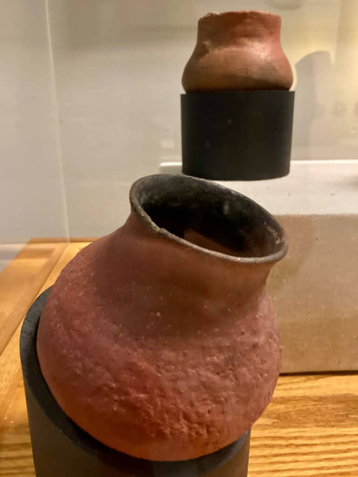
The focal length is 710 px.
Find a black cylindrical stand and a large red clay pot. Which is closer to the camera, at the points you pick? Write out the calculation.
Black cylindrical stand: pixel (237, 134), depth ≈ 67.4 cm
Large red clay pot: pixel (168, 323), depth ≈ 37.7 cm
Compare the depths: 37.7 < 67.4
Answer: large red clay pot
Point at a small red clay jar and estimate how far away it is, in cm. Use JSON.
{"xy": [237, 53], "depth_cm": 66.1}
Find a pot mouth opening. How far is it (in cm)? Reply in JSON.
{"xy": [209, 218], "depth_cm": 45.5}
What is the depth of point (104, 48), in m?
0.923
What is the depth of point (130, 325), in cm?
37.8
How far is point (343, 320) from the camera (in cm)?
61.3
